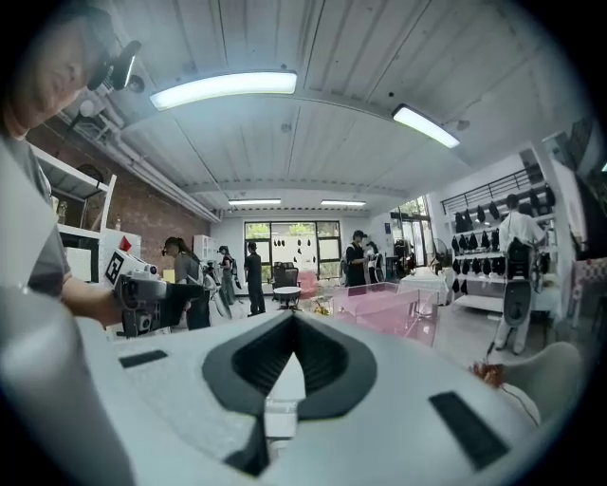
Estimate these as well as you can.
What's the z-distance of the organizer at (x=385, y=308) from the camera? I'd estimate 0.43 m.
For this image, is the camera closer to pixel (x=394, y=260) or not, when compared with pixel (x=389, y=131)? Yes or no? no
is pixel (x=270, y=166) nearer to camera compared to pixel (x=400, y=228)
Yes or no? yes
